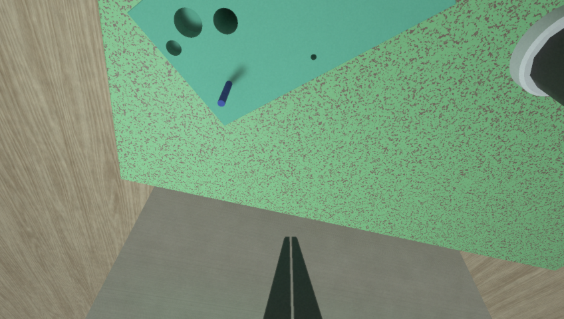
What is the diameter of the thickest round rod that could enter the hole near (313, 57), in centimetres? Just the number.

0.5

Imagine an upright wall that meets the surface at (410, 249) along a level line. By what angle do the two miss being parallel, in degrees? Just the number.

0

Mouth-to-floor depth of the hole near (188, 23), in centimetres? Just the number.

1.5

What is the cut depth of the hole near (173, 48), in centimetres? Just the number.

1.0

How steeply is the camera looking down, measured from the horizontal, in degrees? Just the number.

49

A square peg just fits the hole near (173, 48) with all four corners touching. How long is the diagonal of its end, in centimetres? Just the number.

1.3

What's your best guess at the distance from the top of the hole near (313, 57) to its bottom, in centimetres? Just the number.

0.6

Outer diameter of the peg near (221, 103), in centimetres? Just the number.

0.6

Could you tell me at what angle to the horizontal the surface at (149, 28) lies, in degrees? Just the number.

0

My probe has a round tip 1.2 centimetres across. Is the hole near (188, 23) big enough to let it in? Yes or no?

Yes.

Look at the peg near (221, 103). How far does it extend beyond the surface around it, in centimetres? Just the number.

3.5

